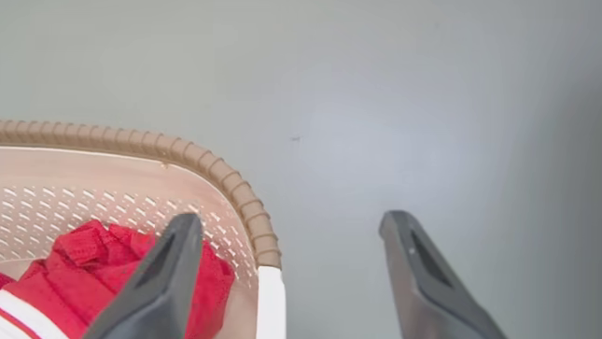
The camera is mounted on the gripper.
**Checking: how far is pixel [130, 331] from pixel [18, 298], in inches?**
About 8.8 inches apart.

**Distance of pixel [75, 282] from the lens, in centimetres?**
Depth: 26.0 centimetres.

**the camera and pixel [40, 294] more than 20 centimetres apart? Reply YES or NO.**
YES

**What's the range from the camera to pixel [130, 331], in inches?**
2.9 inches.

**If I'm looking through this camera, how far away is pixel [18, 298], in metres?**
It's about 0.248 metres away.

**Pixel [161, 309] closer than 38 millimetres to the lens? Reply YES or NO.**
NO

